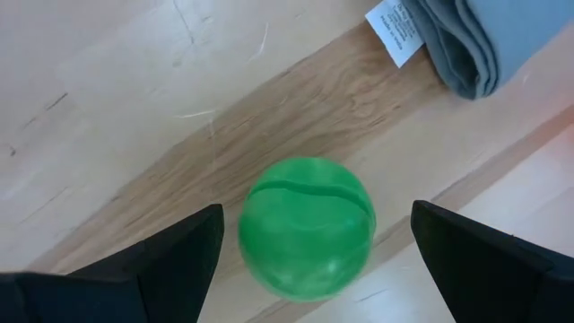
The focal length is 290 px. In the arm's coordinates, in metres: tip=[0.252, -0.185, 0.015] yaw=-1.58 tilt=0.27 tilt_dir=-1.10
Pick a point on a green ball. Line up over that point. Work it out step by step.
Green ball: pixel (306, 227)
Going straight down, the gripper lands at: (316, 215)
Error right in the image: about -0.009 m
Error up in the image: about 0.005 m (as if seen from straight overhead; perspective puts the point's pixel below the landing spot)
Image right, in the arm's axes = (cos(yaw), sin(yaw)) = (cos(-1.58), sin(-1.58)) = (-0.009, -1.000)
Image up, in the arm's axes = (-sin(yaw), cos(yaw)) = (1.000, -0.009)
Move = error right * image right + error up * image up = -0.009 * (-0.009, -1.000) + 0.005 * (1.000, -0.009) = (0.005, 0.009) m
Target = tip + move = (0.252, -0.185) + (0.005, 0.009) = (0.257, -0.176) m
Length of the move = sqrt(0.005^2 + 0.009^2) = 0.010 m
Lined up before moving (within 0.02 m)? 0.010 < 0.02, so yes
